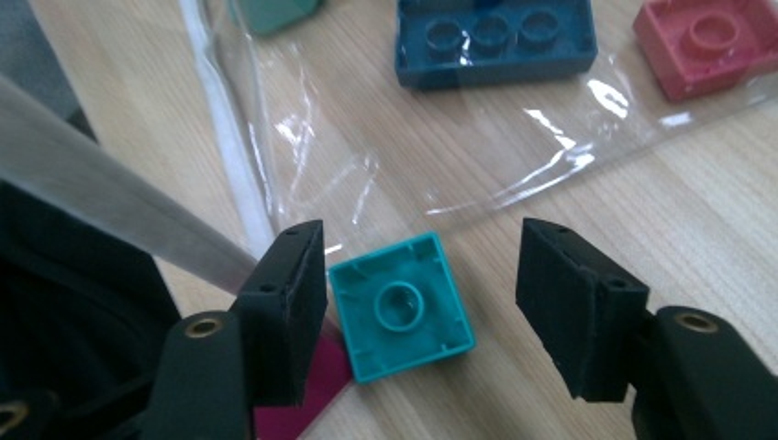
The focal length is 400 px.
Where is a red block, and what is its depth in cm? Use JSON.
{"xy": [705, 39], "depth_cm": 12.3}
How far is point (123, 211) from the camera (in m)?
0.067
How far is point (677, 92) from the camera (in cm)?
12.4
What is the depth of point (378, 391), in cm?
12.0
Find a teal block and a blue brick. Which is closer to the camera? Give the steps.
Teal block: at (404, 316), depth ≈ 10.9 cm
Blue brick: at (470, 41), depth ≈ 13.6 cm
Comparison: 10.9 < 13.6
Closer to the camera: teal block
